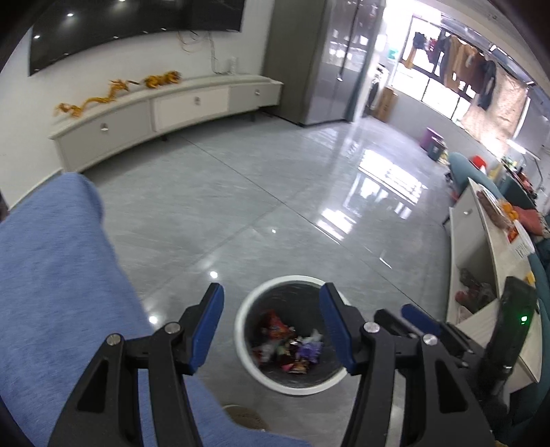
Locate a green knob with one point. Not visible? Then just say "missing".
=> missing
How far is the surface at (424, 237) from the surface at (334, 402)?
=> 109.2cm.
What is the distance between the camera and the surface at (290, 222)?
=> 94.2cm.
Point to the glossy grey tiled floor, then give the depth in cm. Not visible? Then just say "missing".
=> (275, 192), 107.1cm
